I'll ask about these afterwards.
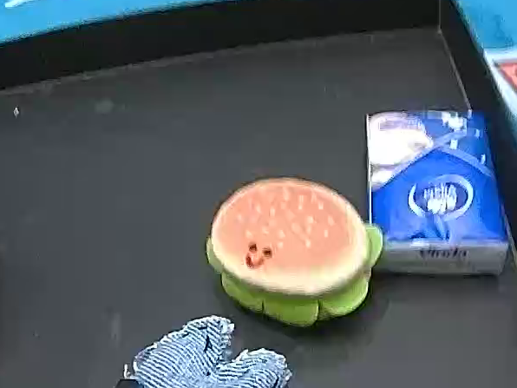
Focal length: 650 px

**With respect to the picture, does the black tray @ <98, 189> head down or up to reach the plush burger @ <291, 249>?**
Down

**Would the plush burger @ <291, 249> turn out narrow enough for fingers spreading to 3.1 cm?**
No

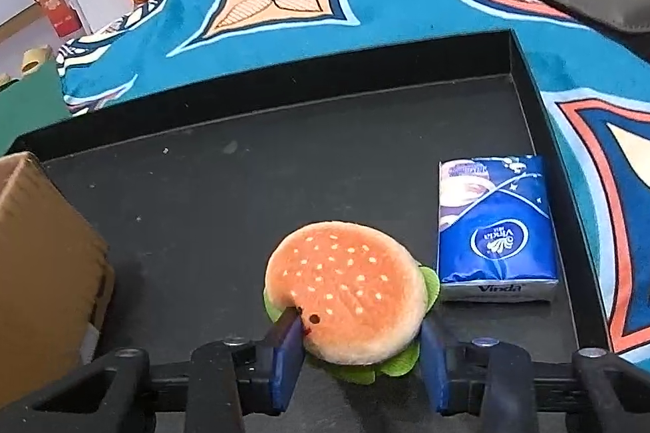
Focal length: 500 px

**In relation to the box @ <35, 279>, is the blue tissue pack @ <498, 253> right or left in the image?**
Right

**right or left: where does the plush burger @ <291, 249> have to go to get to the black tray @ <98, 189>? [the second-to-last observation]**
Left

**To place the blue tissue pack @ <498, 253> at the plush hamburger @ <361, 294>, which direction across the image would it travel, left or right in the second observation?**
Left

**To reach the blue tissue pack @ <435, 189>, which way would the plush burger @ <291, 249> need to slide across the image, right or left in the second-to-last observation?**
Right

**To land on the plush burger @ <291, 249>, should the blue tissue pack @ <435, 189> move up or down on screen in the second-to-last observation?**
Down

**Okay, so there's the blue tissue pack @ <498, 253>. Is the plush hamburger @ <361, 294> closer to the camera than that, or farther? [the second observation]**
Closer

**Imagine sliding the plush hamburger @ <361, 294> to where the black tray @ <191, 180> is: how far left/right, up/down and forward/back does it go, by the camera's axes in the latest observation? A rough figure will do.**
Left 11 cm, up 4 cm, forward 17 cm

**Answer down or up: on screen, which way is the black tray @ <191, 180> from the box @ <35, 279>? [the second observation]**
Up

